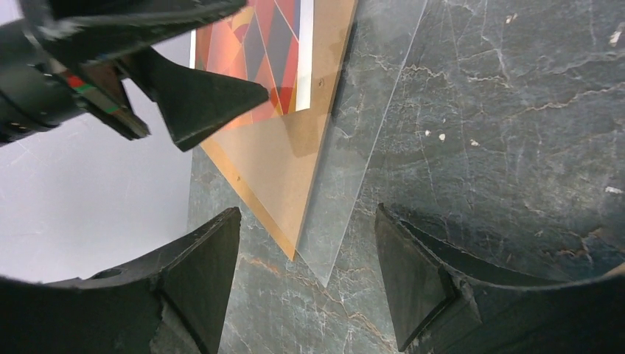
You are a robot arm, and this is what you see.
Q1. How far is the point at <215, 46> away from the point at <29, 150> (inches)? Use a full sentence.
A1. The 3D distance between the point at <215, 46> and the point at <29, 150> comes to 12.1in.

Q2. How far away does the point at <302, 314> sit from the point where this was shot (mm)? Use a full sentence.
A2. The estimated depth of the point at <302, 314> from the camera is 212mm.

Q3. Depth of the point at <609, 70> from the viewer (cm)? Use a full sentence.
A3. The point at <609, 70> lies at roughly 8.5cm from the camera.

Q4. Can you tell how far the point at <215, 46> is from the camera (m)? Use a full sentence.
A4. The estimated depth of the point at <215, 46> from the camera is 0.353m.

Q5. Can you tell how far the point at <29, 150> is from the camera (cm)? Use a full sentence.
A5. Seen from the camera, the point at <29, 150> lies at a depth of 43.1cm.

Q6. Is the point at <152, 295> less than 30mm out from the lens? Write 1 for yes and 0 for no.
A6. 0

